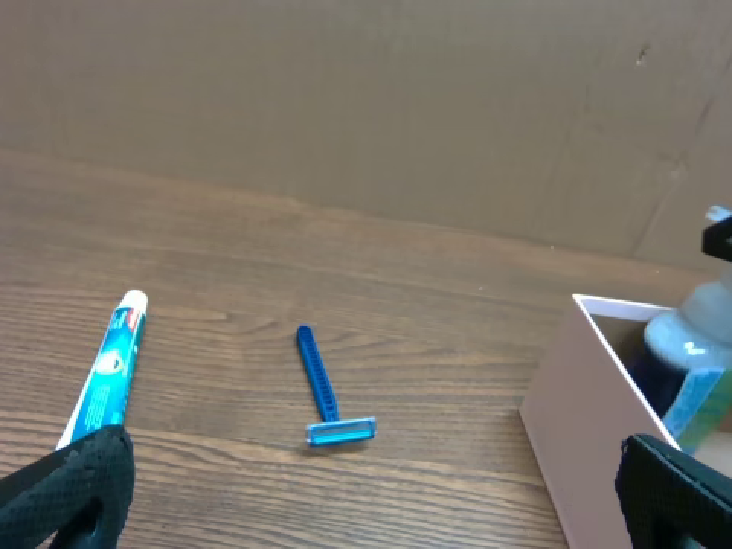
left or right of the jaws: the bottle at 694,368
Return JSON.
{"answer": "right"}
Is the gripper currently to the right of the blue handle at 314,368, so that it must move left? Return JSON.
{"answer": true}
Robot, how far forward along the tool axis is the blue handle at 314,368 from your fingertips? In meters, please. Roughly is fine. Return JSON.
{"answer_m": 0.22}
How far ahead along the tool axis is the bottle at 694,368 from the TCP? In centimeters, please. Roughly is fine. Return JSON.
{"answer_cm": 16}
